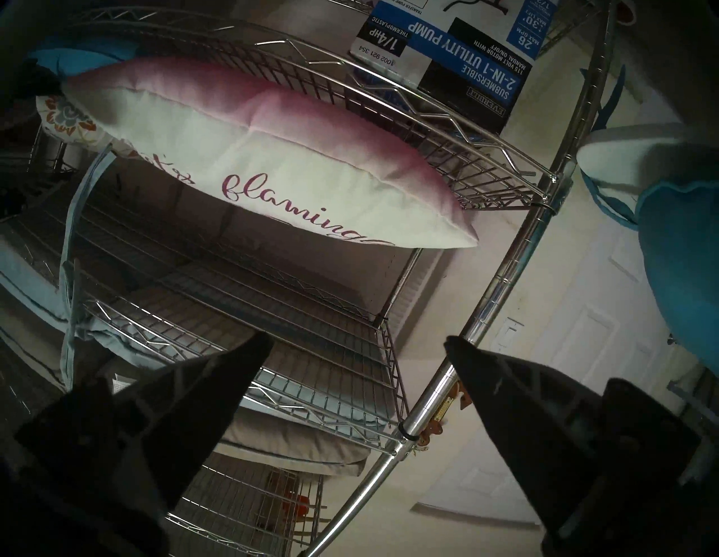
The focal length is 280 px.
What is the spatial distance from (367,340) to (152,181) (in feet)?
2.724

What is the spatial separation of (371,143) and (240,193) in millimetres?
157

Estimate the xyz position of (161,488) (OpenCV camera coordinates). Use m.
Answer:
(-0.048, 0.052, 0.053)

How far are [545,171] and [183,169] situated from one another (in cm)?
38.7

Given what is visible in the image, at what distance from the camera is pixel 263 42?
0.238 metres

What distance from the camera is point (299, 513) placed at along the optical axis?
79.7 centimetres

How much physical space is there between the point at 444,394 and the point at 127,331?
1.324ft

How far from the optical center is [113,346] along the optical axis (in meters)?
0.345

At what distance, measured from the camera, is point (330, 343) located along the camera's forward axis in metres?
0.542

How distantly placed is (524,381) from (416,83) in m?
0.324

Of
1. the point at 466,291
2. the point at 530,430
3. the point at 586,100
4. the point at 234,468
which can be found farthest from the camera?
the point at 466,291

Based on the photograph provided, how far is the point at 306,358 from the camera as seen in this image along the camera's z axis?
45.6 cm

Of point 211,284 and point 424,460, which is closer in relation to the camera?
point 211,284

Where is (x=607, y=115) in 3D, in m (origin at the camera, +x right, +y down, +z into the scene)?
(0.304, -0.195, 0.259)

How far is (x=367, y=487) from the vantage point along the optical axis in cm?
36.2

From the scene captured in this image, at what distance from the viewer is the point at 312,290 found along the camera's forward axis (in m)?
0.758

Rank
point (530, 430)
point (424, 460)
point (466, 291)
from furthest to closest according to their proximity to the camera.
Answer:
point (424, 460) > point (466, 291) > point (530, 430)

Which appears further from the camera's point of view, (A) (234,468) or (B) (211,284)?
(A) (234,468)

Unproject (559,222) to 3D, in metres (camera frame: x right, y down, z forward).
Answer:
(0.616, -0.164, 0.769)

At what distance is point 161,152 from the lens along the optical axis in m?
0.256

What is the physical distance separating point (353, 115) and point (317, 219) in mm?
120

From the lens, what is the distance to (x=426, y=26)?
268mm

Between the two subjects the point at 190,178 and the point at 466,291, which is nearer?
the point at 190,178
